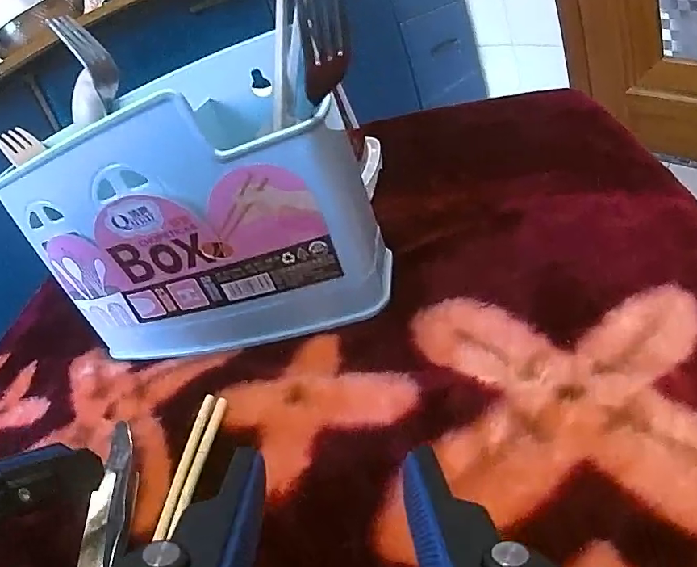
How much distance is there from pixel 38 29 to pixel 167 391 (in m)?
0.78

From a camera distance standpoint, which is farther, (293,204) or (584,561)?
(293,204)

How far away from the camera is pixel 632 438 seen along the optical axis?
0.15 metres

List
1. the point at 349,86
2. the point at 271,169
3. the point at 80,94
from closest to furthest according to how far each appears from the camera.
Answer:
the point at 271,169 < the point at 80,94 < the point at 349,86

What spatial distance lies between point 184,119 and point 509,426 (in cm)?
17.5

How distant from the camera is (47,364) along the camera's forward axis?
31.4 centimetres

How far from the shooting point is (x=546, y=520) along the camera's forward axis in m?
0.13

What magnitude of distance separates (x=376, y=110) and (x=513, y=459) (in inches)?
43.32

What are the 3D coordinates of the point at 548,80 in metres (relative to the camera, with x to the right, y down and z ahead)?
(0.626, -0.649, 1.378)

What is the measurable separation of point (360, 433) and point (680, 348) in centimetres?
14.1

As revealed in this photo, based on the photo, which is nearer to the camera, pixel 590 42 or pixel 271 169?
pixel 271 169

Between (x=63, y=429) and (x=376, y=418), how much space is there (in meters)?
0.19

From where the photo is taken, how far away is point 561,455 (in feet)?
0.50

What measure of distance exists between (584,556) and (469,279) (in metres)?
0.15

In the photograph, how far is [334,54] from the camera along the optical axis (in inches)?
6.57

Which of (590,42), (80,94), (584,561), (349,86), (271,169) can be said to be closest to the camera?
(584,561)

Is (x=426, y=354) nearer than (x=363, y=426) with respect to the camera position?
No

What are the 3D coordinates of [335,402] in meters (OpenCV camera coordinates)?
(-0.005, 0.050, 0.206)

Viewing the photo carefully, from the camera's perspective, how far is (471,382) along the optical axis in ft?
0.64

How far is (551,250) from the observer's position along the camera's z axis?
0.25 m

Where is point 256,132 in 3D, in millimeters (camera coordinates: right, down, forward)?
(-48, -81, 251)

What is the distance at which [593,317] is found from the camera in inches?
8.08

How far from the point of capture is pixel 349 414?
7.81 inches
